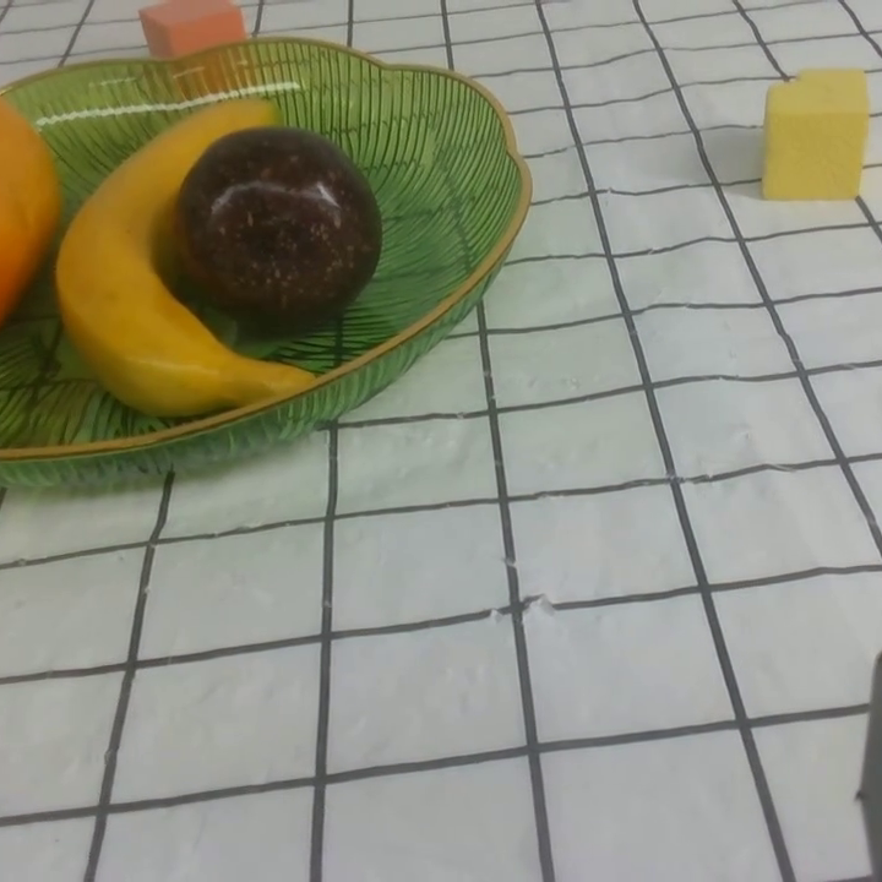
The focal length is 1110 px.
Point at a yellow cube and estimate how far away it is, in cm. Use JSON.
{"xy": [815, 105], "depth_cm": 38.9}
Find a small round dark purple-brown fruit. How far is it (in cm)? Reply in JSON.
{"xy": [276, 200], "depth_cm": 33.1}
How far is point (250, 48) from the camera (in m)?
0.44
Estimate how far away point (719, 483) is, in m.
0.30
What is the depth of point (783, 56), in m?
0.50
